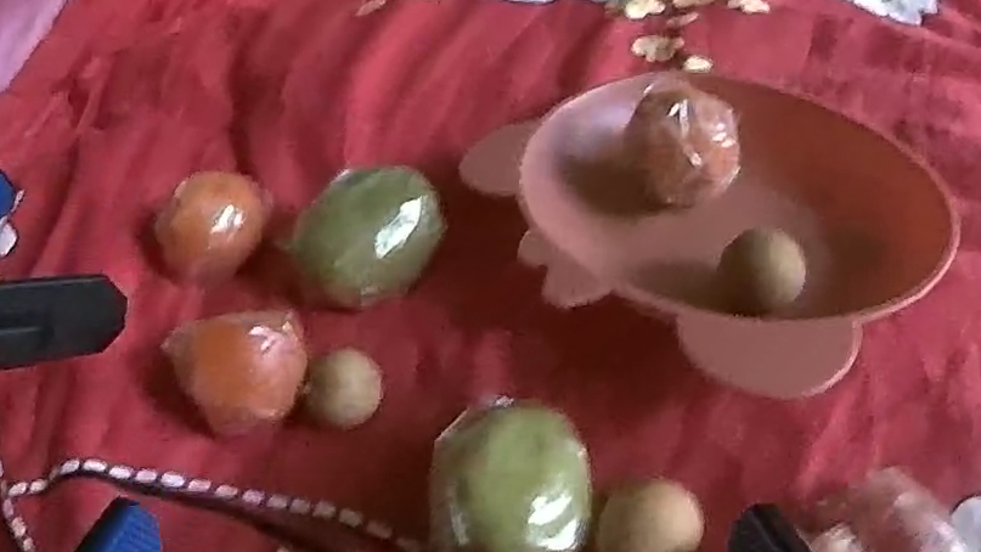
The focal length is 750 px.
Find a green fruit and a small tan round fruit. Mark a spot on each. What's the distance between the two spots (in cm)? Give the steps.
Green fruit: at (366, 240), depth ≈ 23.6 cm
Small tan round fruit: at (649, 525), depth ≈ 16.7 cm
Gap across the image ≈ 10.3 cm
Depth gap = 23.6 - 16.7 = 6.9 cm
Total distance = √(gap across the image² + depth gap²) = √(10.3² + 6.9²) = 12.4 cm
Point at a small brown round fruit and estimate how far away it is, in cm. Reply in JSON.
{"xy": [765, 272], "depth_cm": 20.3}
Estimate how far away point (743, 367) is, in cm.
16.9
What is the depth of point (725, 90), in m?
0.275
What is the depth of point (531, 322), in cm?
22.6
